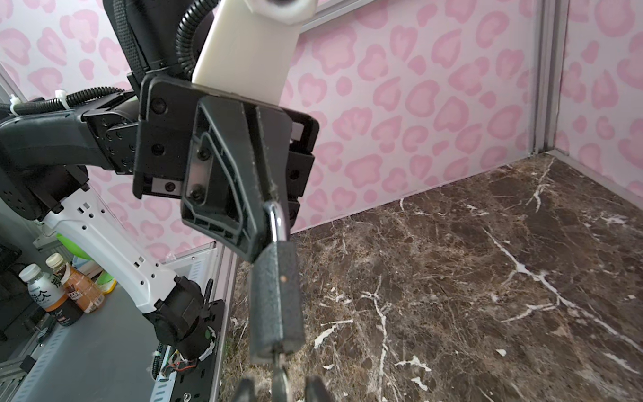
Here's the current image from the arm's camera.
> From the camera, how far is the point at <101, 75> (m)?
I'd say 0.603 m.
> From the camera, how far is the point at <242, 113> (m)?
I'd say 0.149 m.
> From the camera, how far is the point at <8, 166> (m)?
I'd say 0.335 m.
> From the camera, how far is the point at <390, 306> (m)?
I'd say 0.535 m.
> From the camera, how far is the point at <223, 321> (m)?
I'd say 0.596 m.
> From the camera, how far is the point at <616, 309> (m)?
I'd say 0.451 m.
